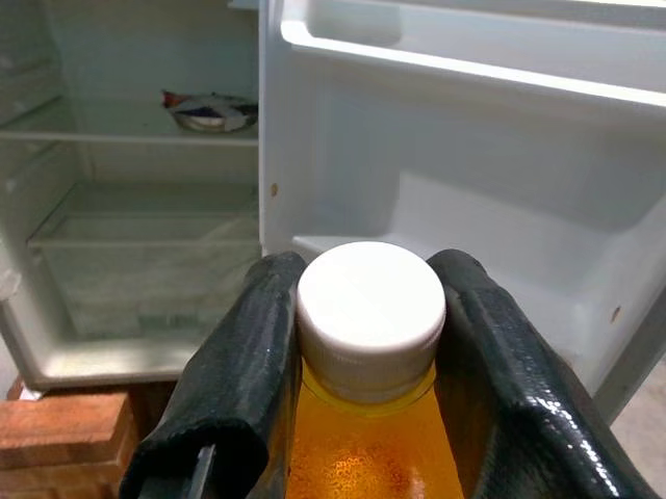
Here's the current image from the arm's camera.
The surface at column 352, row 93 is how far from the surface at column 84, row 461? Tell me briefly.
Estimated: 75 centimeters.
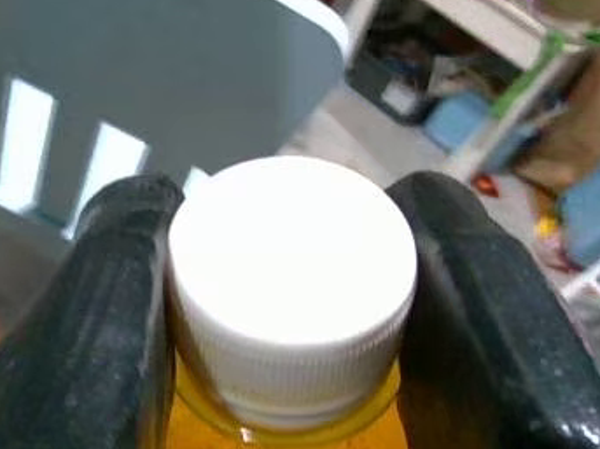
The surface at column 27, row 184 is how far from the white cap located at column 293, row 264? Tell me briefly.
Estimated: 58 centimeters.
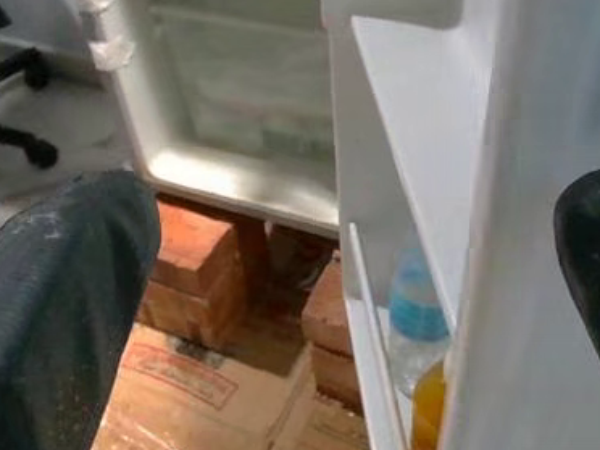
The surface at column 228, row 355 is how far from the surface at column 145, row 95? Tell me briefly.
Estimated: 40 centimeters.
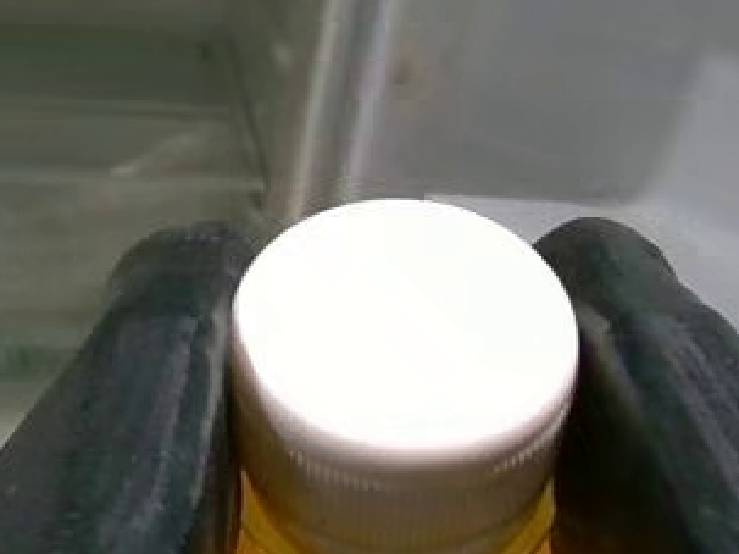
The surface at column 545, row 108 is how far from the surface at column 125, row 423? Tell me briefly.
Estimated: 41 centimeters.
